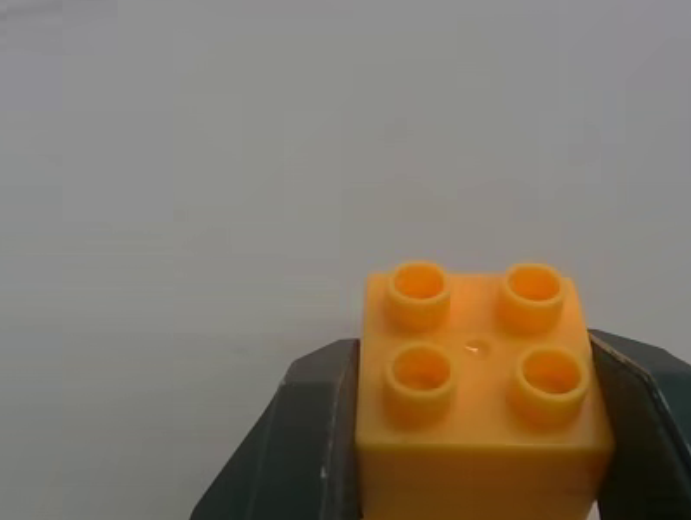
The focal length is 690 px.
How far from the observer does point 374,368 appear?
0.09 meters

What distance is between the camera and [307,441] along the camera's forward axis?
0.07 m

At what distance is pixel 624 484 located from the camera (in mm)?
74

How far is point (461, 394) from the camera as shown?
8.1 cm

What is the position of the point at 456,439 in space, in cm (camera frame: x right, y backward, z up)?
(1.3, -7.6, -2.1)

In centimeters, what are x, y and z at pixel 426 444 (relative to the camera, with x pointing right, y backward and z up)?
(0.9, -7.6, -2.1)

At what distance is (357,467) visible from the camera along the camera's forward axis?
8.0cm

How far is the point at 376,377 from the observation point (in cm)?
8.4

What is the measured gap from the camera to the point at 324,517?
0.199 ft

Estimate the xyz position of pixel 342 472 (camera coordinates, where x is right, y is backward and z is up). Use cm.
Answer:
(0.0, -6.8, -2.2)

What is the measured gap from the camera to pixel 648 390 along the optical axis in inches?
2.74

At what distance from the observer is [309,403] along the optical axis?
0.07 meters
